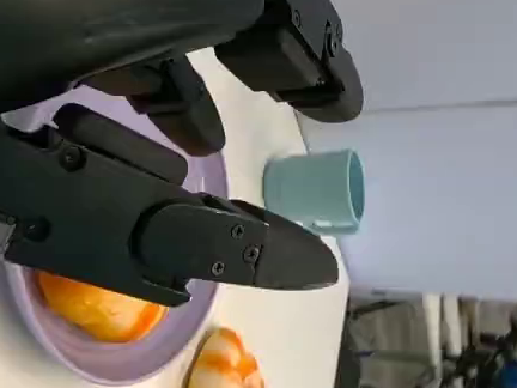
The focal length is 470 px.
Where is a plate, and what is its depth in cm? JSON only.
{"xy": [127, 361], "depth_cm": 27.1}
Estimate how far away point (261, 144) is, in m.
0.505
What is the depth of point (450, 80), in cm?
49.6
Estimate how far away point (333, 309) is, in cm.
68.4
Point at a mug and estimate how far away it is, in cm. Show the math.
Position in the image: (318, 191)
Opposite edges: (263, 192), (364, 192)
Apparent size = 364 − 263 = 101 px
Physical size ≈ 10.7 cm
Depth = focal length × physical size / apparent size = 470 × 10.7 / 101 = 49.8 cm
